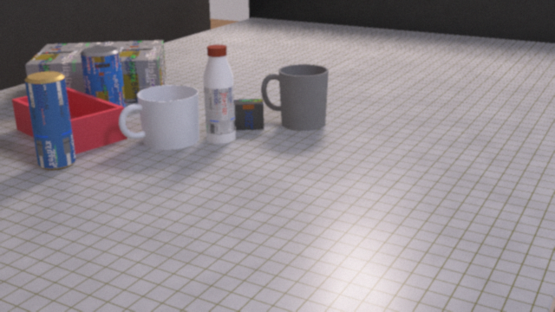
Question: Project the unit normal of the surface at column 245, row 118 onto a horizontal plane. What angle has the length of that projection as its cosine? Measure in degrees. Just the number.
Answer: 0

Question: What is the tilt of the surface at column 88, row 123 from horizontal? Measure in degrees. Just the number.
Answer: 90

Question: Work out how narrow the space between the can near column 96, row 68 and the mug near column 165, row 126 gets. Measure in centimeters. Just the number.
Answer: 10

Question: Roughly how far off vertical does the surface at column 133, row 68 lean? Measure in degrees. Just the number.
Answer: 0

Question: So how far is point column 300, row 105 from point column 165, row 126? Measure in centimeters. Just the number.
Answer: 22

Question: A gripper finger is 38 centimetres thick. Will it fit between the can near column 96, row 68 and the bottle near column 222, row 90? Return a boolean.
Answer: False

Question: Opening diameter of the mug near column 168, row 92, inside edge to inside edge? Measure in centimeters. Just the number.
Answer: 9

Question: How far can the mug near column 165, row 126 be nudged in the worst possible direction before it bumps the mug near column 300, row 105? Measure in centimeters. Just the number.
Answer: 13

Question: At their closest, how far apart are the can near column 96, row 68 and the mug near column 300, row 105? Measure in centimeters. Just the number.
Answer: 24

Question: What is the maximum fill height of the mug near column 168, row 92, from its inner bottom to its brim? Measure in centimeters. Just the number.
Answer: 7

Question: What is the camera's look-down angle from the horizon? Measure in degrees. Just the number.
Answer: 21

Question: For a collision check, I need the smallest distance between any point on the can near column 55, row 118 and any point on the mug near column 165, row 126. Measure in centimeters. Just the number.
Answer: 7

